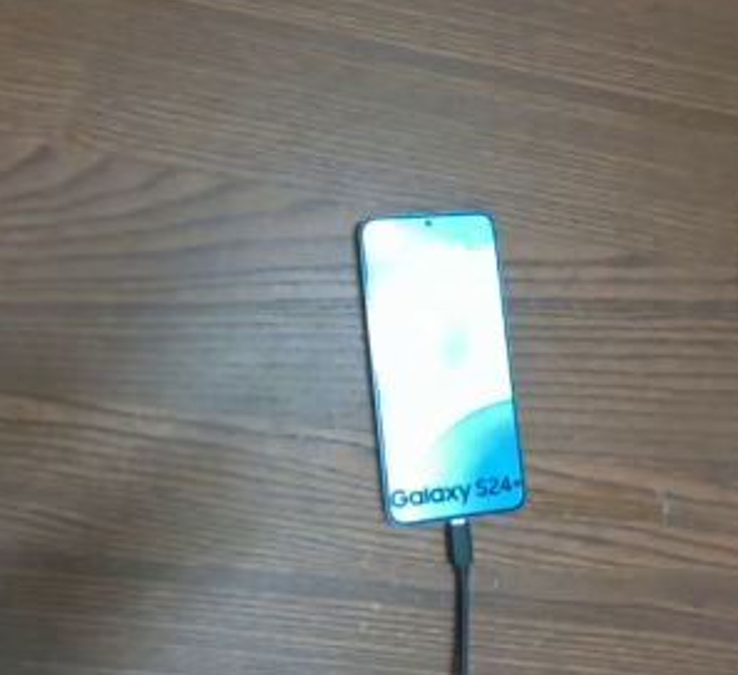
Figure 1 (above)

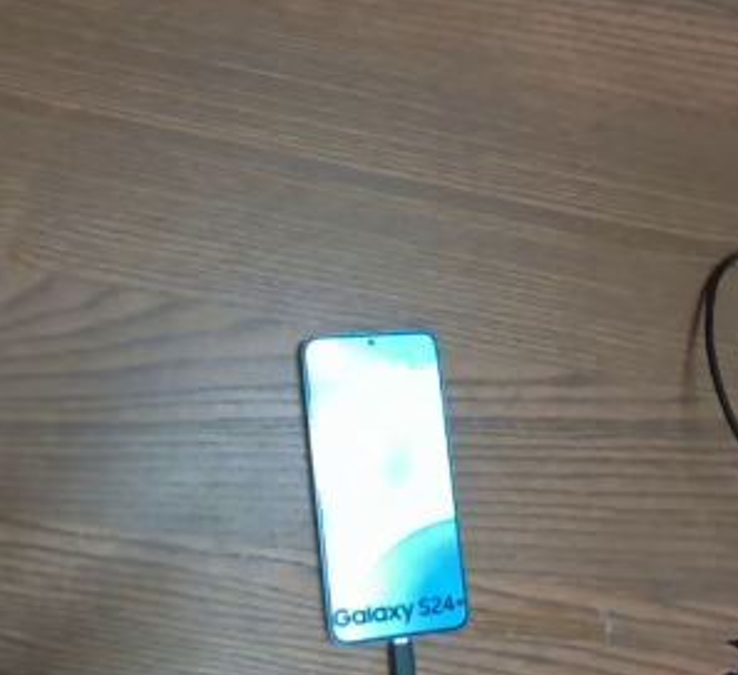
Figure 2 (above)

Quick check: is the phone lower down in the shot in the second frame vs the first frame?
Yes
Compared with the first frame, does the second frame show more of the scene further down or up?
Up
